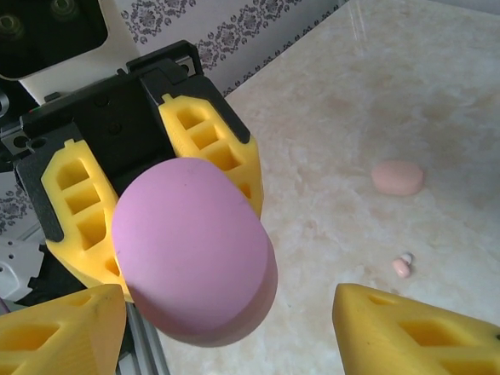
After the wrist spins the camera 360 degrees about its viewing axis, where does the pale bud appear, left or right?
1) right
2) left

1

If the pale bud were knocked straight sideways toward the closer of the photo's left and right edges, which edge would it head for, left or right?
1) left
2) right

2

